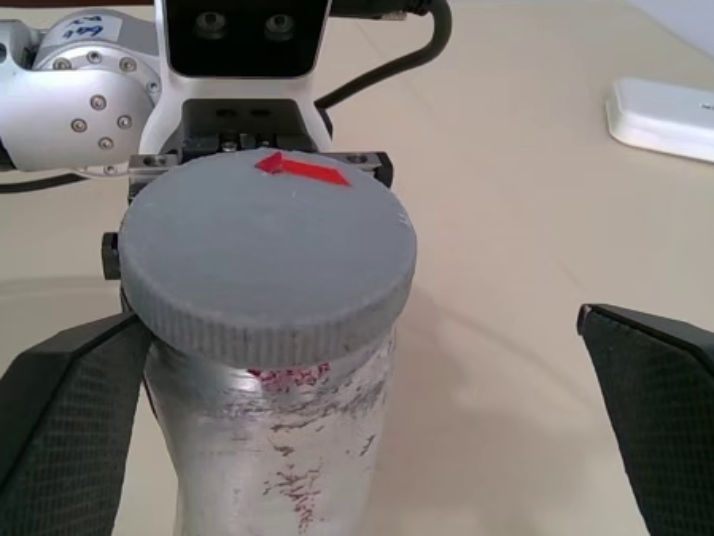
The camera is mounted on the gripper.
whats closer to the camera the surface at (x=710, y=131) or the surface at (x=215, y=492)

the surface at (x=215, y=492)

Can you tell how far the surface at (x=142, y=29) is from the camera?

Depth: 23.4 cm.

How much greater is the camera distance to the surface at (x=225, y=221) than to the surface at (x=77, y=473)?

Looks like 2.6 cm.

